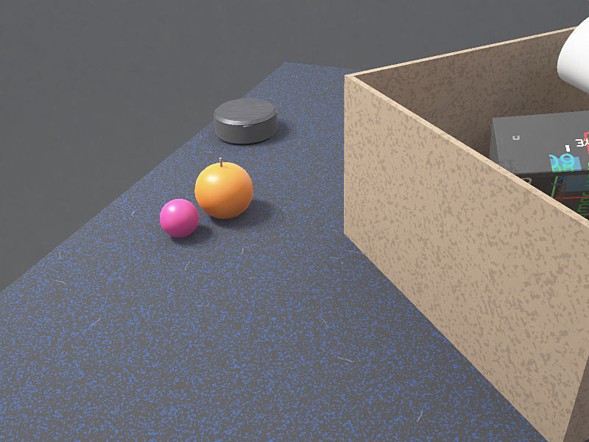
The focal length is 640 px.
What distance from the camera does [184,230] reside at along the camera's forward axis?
644 mm

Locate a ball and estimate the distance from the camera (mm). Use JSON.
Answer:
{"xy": [179, 218], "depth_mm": 638}

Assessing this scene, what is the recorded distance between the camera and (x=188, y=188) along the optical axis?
0.748m

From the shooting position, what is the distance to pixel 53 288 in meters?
0.600

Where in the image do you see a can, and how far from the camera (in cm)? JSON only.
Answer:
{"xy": [245, 121], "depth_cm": 82.0}

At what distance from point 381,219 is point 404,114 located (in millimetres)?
116

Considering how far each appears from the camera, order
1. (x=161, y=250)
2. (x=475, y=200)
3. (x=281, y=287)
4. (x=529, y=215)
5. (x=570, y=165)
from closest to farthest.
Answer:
(x=529, y=215), (x=475, y=200), (x=570, y=165), (x=281, y=287), (x=161, y=250)

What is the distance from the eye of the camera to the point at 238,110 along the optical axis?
850 millimetres

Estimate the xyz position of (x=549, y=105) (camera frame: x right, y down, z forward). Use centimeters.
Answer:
(27.7, -12.5, 69.0)

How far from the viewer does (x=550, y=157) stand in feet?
1.699

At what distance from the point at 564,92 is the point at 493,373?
1.188 ft

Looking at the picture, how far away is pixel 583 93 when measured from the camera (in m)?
0.704

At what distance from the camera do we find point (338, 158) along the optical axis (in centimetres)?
79.9

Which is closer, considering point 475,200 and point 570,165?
point 475,200

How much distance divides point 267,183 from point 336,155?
4.20 inches

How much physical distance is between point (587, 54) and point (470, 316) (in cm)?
28.3

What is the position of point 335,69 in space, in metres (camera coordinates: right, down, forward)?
(0.069, -0.254, 1.067)

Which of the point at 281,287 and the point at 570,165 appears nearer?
the point at 570,165

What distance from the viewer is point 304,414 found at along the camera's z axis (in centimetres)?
46.4
